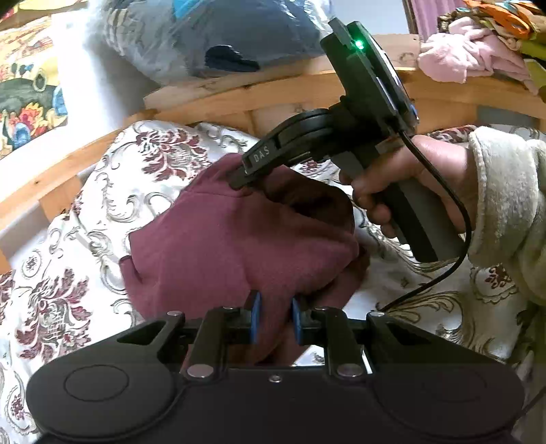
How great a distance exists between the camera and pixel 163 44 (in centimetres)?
38.8

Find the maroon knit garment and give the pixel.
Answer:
(218,246)

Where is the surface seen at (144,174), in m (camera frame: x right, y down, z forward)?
(-0.249, -0.117, 0.428)

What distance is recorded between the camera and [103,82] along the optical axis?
51.5 cm

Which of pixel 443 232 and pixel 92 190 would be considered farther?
pixel 92 190

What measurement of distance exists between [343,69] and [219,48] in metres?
0.348

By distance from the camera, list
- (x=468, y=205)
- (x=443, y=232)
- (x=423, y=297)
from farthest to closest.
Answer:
(x=423, y=297)
(x=443, y=232)
(x=468, y=205)

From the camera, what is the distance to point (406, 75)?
0.330 metres

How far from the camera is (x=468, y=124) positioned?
1.037ft

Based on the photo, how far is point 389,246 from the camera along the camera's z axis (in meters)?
0.258

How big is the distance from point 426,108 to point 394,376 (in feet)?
1.493

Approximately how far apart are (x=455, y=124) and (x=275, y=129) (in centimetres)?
37.7

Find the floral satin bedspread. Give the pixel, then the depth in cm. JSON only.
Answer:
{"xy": [61, 273], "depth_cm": 29.4}

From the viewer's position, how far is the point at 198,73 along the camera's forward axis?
444 mm

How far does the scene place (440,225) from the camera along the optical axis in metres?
0.166

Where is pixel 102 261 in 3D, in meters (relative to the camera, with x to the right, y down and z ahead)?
(-0.267, 0.038, 0.327)

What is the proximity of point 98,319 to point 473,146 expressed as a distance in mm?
437

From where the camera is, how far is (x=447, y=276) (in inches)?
7.64

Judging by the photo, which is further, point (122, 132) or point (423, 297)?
point (122, 132)
